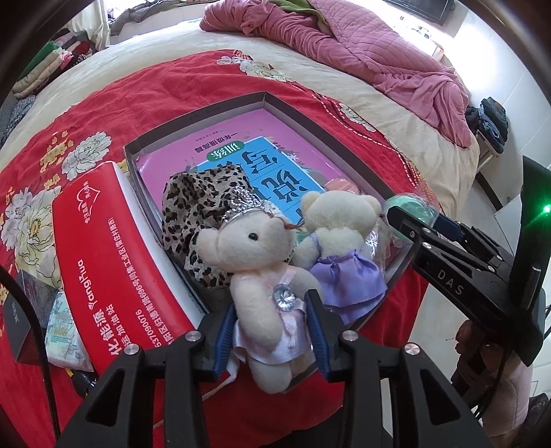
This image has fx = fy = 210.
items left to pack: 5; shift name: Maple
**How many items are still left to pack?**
5 items

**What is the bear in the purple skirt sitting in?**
An open box

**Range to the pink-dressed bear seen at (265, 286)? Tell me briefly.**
Roughly 10.2 centimeters.

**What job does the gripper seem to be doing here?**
It seems to be handling a stuffed bear at an open box, either packing it or taking it out.

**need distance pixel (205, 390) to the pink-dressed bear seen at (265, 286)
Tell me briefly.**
Around 6.0 centimeters, point to point.

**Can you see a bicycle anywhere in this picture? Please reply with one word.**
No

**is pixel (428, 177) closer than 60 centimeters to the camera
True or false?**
True

